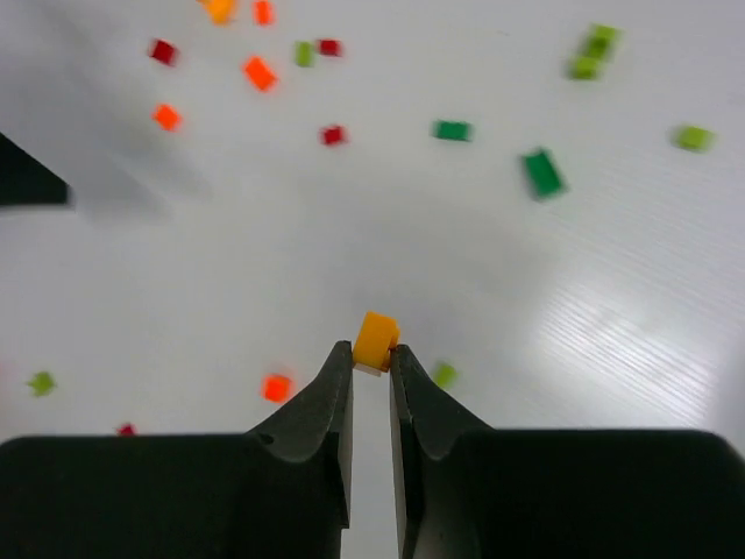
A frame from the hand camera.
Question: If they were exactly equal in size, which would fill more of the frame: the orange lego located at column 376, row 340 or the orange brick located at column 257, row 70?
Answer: The orange lego

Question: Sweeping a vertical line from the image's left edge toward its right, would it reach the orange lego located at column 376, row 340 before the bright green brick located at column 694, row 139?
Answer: Yes

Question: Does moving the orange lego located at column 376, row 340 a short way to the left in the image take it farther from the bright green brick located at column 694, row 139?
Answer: Yes

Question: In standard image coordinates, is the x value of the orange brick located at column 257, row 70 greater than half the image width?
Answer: No

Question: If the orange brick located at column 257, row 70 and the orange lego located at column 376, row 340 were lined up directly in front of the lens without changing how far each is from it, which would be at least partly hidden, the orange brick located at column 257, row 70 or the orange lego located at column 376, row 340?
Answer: The orange brick

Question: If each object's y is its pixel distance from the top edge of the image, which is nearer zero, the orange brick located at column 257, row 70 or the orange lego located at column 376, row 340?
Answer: The orange brick

